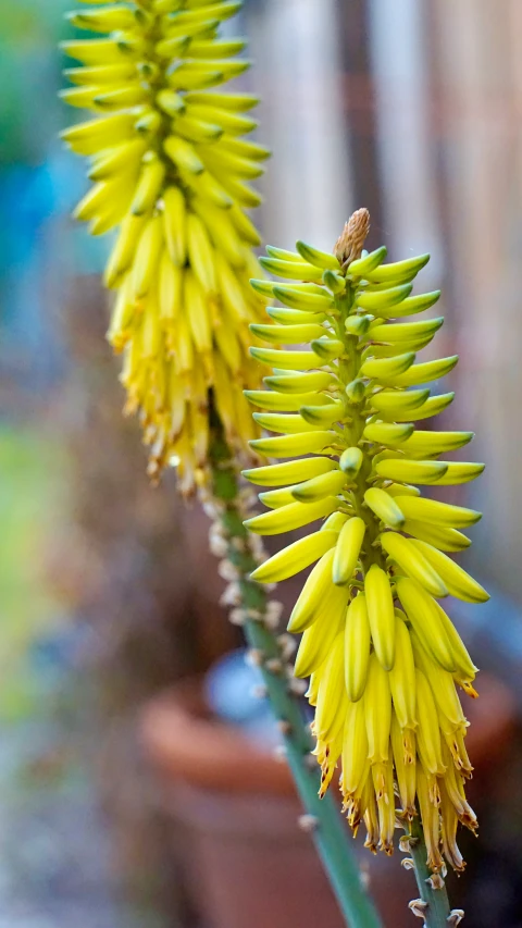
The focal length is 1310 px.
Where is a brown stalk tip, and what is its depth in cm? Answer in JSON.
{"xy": [352, 237], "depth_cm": 41.2}
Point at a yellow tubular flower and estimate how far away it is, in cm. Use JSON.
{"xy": [370, 531], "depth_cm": 43.0}
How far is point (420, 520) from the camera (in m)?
0.432
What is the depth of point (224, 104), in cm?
56.5
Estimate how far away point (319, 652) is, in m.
0.435
